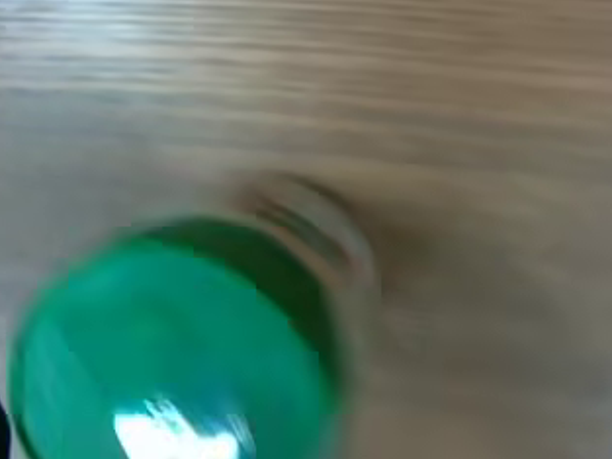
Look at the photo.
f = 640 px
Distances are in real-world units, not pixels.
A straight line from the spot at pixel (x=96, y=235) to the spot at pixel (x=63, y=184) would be 0.020 meters long.
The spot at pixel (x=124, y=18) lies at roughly 0.190 meters from the camera.
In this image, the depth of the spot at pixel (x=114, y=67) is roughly 0.194 meters.
